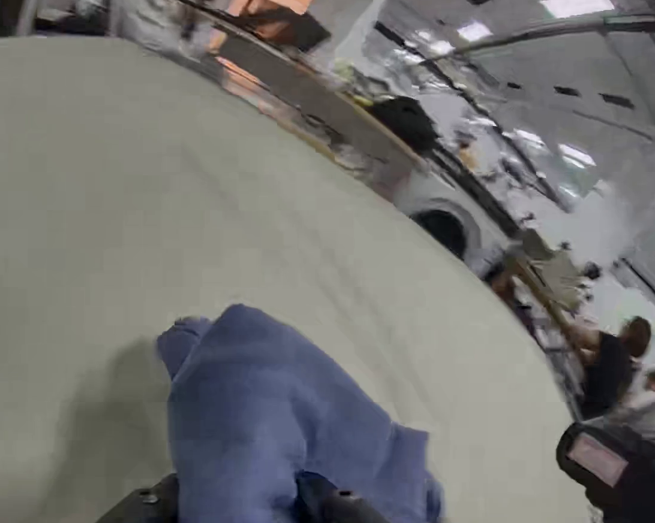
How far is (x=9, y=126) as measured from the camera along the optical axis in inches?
8.34

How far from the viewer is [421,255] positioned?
2.603 feet

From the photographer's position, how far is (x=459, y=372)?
1.455 feet

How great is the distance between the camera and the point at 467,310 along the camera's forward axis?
73.3cm

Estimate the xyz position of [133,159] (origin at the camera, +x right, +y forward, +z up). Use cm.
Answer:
(-18.4, 29.6, 11.0)

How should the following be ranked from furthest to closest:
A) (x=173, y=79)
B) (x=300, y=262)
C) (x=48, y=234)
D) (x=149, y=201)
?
(x=173, y=79)
(x=300, y=262)
(x=149, y=201)
(x=48, y=234)

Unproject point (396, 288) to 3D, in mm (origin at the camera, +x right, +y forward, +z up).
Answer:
(101, 497, -37)

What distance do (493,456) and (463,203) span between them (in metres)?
1.26

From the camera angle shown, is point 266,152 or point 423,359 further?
point 266,152

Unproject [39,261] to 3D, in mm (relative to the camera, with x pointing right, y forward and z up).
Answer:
(-171, 156, 8)

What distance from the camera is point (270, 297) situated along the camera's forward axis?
0.903 feet

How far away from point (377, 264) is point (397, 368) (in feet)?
0.68

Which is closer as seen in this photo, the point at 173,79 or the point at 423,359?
the point at 423,359

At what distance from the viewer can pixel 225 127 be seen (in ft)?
1.86

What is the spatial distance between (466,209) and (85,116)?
4.778 feet

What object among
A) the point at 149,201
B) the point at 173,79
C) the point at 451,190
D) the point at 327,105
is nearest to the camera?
the point at 149,201

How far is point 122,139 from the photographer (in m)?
0.31

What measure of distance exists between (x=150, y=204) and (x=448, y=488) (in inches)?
14.29

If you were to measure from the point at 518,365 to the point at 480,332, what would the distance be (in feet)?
0.72

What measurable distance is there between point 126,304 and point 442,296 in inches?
23.27

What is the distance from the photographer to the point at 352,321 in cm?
33.7

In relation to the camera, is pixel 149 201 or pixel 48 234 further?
pixel 149 201

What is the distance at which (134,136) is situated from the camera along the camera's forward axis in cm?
33.6
